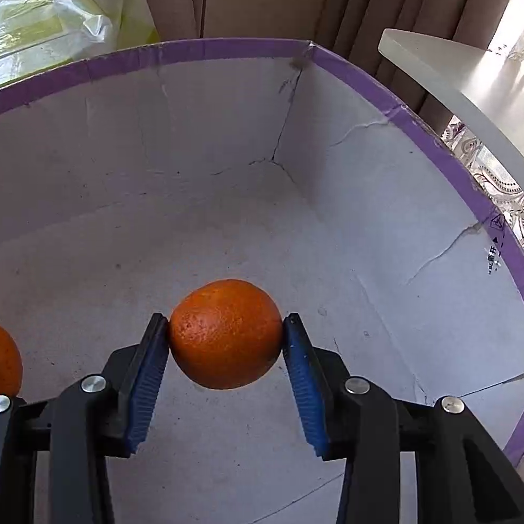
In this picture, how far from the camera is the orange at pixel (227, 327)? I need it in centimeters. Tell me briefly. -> Its depth is about 10.6 cm.
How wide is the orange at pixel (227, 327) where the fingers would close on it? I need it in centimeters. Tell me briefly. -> roughly 4.1 cm
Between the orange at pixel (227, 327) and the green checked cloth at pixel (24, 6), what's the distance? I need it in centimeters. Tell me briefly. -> I get 36.7 cm.
